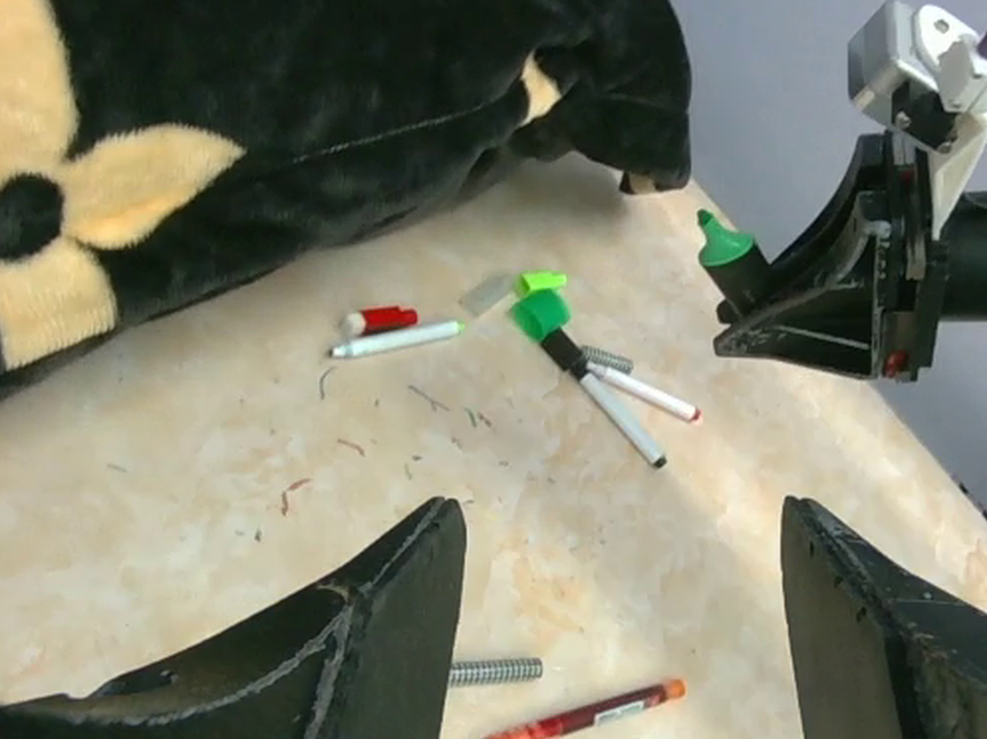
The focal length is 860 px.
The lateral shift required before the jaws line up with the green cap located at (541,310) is 5 centimeters to the left.
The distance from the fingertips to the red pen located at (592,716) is 28 centimeters.
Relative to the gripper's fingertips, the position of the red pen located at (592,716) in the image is lower.
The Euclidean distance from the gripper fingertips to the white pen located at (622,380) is 39 centimeters.
